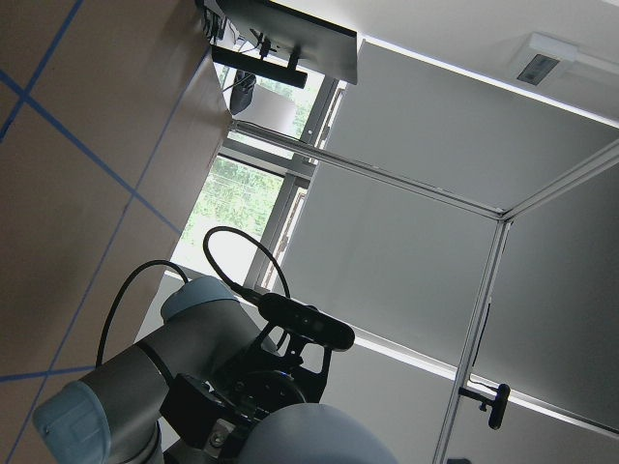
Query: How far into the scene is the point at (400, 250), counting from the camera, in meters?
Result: 2.571 m.
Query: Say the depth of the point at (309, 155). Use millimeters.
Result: 1411 mm.
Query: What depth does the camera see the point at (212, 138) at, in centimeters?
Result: 131.5 cm.
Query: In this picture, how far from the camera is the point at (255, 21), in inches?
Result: 39.6 in.
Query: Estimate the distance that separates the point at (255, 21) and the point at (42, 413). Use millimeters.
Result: 885 mm.
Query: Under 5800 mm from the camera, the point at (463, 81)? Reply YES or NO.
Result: YES.
